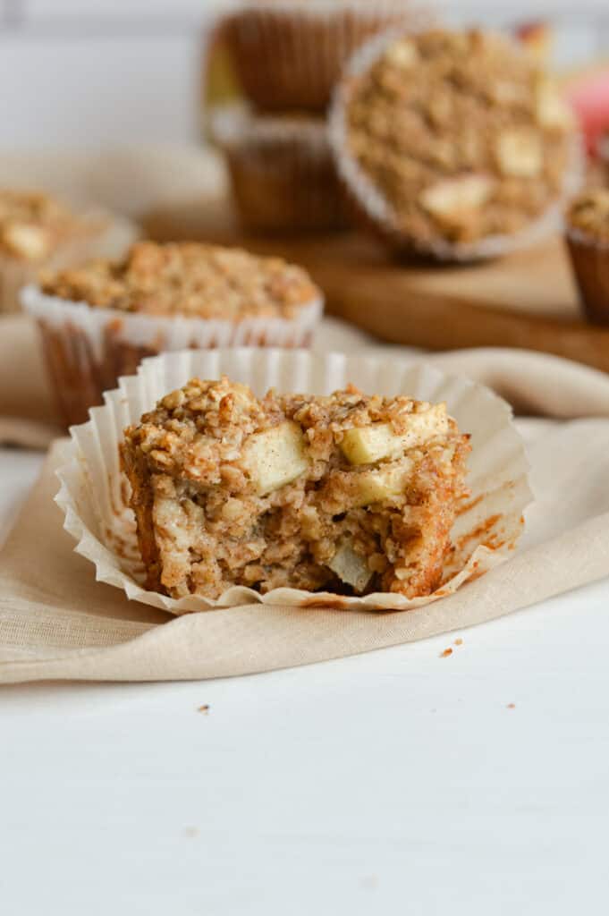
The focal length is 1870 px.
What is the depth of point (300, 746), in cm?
34.5
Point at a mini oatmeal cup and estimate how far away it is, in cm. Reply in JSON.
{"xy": [295, 480], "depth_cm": 38.3}
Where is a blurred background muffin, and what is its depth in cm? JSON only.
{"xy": [162, 312], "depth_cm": 48.5}
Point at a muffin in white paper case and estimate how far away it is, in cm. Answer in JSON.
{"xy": [308, 374], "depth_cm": 44.8}
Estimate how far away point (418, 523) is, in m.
0.377
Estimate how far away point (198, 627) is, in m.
0.366
